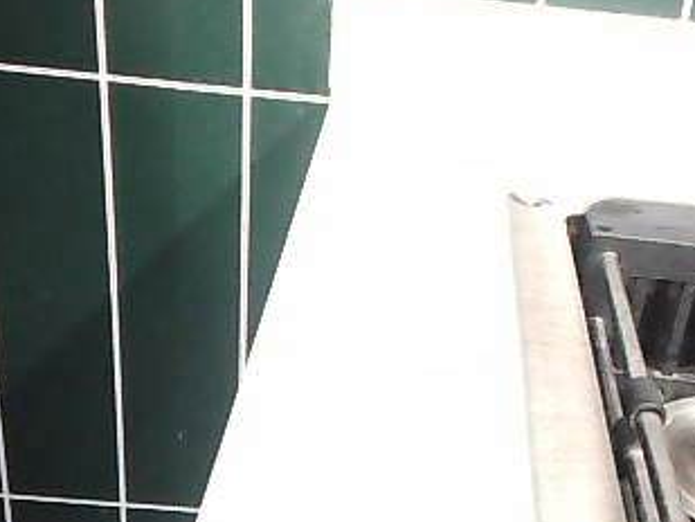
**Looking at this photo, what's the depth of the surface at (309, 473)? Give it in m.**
Depth: 0.276 m.

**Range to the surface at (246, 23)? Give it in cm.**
That's 54.9 cm.

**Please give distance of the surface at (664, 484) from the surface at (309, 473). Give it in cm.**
Around 10.4 cm.

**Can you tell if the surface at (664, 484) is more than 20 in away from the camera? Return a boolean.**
false

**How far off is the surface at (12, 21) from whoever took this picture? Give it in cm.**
About 56.2 cm from the camera.

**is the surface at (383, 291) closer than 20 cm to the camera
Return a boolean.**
false

